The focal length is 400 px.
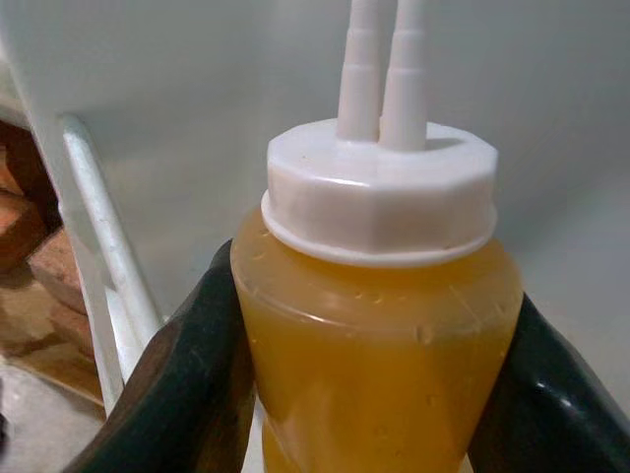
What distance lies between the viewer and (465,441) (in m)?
0.065

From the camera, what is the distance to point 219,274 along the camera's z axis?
6.8 cm

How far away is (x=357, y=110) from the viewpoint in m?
0.061

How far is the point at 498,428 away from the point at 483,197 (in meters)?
0.036

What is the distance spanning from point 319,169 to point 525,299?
0.136 feet

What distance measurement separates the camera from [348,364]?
0.055 meters

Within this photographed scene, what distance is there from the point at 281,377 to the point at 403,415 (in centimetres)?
1.9

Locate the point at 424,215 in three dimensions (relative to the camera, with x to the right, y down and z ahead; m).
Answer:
(0.016, -0.002, 0.055)

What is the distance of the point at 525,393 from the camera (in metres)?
0.058

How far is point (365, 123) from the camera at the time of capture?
6.1cm

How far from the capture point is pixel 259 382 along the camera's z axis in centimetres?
6.7

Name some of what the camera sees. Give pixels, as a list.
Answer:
- orange squeeze bottle (379, 326)

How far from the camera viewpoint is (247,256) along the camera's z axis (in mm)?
65

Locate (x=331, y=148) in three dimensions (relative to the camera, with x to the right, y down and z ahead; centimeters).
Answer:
(0.3, -1.3, 6.2)

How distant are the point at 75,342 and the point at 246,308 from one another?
444mm
